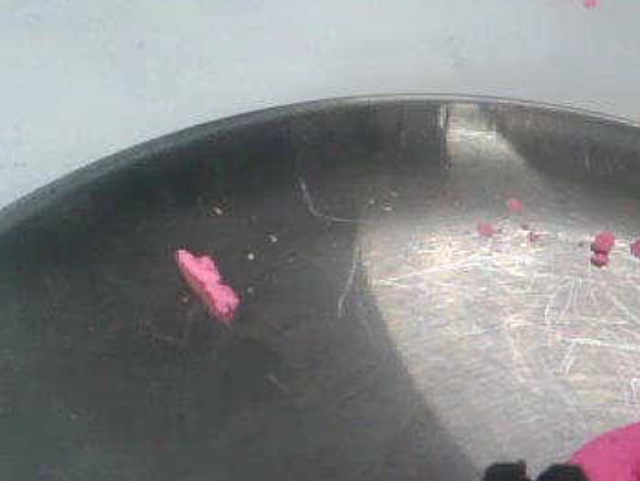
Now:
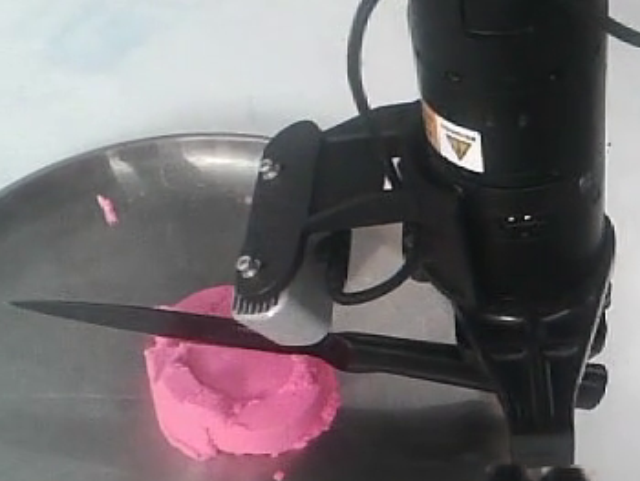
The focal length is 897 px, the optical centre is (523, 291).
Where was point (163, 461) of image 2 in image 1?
out of view
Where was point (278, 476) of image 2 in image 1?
out of view
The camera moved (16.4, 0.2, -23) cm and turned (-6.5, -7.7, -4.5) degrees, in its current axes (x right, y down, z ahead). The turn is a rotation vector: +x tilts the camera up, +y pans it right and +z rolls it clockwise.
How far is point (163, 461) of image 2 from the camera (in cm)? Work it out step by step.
In image 1: out of view, so can't triangulate
Depth by eye ≈ 35.3 cm
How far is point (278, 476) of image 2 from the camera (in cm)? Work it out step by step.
In image 1: out of view, so can't triangulate
Depth by eye ≈ 36.1 cm
